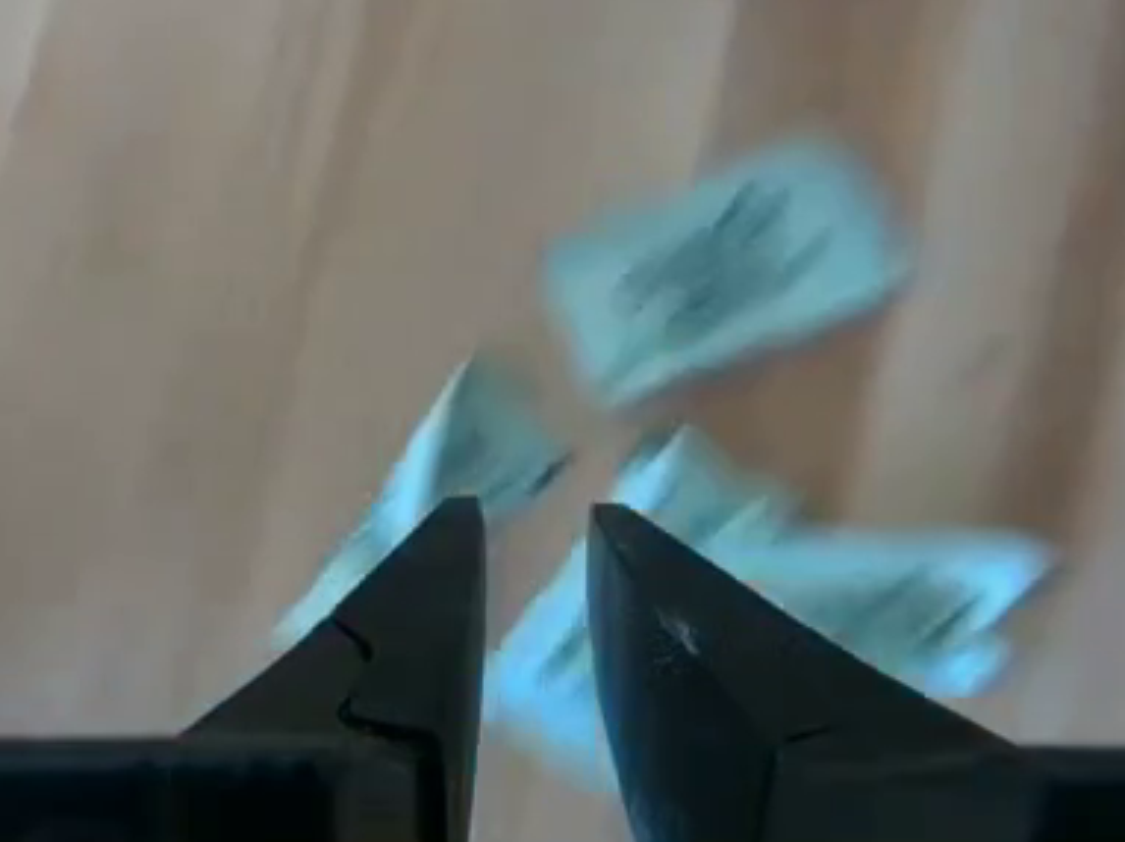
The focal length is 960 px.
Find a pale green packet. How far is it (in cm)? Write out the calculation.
Location: (720, 275)
Edges: (566, 337), (889, 200)
Apparent size = √((889 - 566)² + (337 - 200)²) = 351 px
Physical size ≈ 6.8 cm
Distance from the camera = focal length · physical size / apparent size = 960 · 6.8 / 351 = 18.6 cm
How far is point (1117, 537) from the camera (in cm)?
17.8
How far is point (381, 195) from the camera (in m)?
0.190
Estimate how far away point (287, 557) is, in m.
0.187
